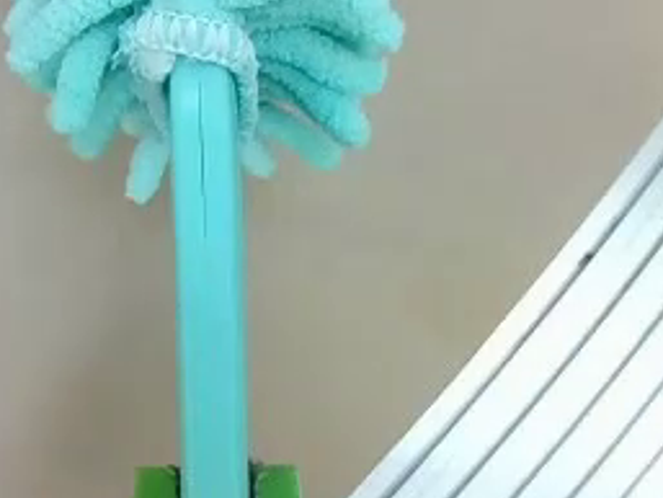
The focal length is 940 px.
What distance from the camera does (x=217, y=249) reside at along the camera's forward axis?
0.126 m

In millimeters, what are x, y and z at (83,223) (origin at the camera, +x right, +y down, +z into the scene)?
(-87, -9, 322)

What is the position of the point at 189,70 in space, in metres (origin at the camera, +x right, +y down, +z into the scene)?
(-0.019, -0.024, 0.126)

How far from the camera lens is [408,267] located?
1.146 feet

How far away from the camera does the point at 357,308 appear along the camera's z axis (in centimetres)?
34.6

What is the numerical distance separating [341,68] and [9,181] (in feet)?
0.673

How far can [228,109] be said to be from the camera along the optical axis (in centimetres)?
12.7

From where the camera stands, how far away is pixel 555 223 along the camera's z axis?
1.186ft

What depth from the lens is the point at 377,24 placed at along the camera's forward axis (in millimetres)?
141

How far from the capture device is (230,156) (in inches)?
5.01

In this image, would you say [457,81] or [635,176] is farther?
[635,176]

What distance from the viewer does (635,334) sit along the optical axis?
53.8 cm

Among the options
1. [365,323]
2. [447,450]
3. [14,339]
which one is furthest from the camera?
[447,450]

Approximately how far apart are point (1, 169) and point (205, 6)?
0.697 feet

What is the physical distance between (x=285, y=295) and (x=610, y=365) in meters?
0.272

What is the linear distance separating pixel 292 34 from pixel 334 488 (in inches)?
9.58

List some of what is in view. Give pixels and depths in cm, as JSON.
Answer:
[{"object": "handle", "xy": [207, 318], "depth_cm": 12.5}]

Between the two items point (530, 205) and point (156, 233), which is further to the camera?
point (530, 205)
